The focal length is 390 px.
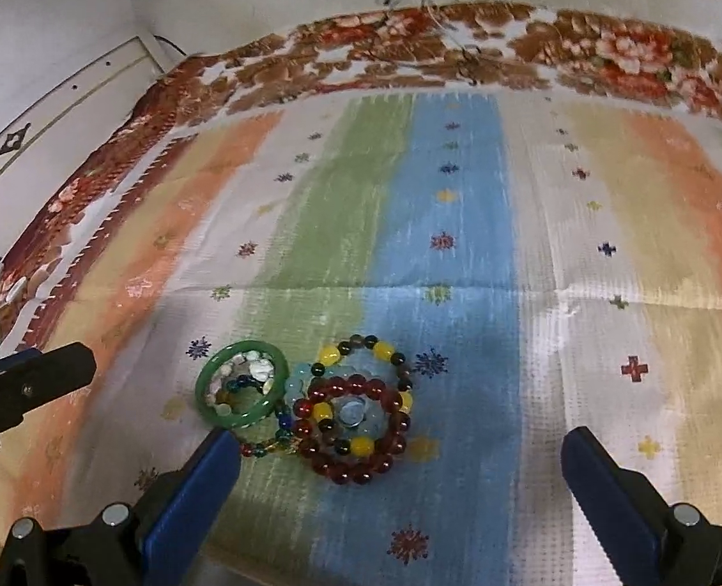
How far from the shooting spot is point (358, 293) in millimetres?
307

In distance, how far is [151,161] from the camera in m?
0.649

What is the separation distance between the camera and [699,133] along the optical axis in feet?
1.308

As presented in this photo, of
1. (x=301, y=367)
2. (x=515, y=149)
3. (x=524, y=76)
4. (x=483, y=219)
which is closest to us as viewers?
(x=301, y=367)

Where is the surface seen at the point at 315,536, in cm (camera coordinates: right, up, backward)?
(-3.0, -13.9, -19.4)

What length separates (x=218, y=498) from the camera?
91 mm

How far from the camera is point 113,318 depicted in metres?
0.363

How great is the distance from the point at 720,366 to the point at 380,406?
9.93 inches

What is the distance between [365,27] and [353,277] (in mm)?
833

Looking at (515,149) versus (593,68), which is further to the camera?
(593,68)

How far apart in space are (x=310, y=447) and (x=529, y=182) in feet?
1.039

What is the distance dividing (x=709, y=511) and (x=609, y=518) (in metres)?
0.173

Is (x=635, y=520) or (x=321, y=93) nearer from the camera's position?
(x=635, y=520)

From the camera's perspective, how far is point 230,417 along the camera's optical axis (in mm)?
254

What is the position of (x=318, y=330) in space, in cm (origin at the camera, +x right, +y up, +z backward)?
(-3.2, -2.8, -29.3)

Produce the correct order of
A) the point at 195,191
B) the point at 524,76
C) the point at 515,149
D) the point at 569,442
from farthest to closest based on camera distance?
1. the point at 524,76
2. the point at 195,191
3. the point at 515,149
4. the point at 569,442

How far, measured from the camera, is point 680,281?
0.245m

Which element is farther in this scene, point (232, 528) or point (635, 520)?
point (232, 528)

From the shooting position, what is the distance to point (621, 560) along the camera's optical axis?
5.7cm

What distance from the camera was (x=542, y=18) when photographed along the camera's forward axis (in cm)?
64.6

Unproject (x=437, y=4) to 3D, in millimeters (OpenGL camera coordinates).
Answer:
(166, 735, -779)

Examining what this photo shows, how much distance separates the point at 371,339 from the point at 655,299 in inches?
8.81

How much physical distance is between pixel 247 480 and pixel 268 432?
0.122ft
